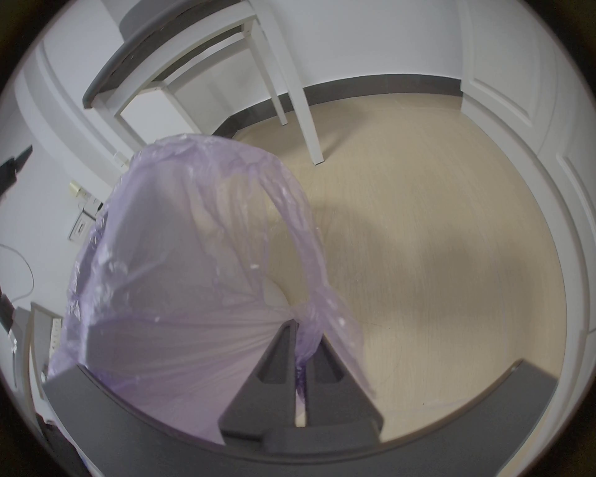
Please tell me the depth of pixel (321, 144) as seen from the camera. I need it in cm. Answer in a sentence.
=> In this image, the depth of pixel (321, 144) is roughly 43 cm.
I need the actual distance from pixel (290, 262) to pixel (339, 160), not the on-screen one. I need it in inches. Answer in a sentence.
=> Taking depth into account, pixel (290, 262) and pixel (339, 160) are 11 in apart.
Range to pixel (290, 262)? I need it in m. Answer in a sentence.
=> From the lens, pixel (290, 262) is about 0.28 m away.
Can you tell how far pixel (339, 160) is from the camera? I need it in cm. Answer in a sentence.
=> Relative to the camera, pixel (339, 160) sits at a depth of 37 cm.
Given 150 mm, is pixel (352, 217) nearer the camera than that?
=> no
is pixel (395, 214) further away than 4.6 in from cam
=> yes
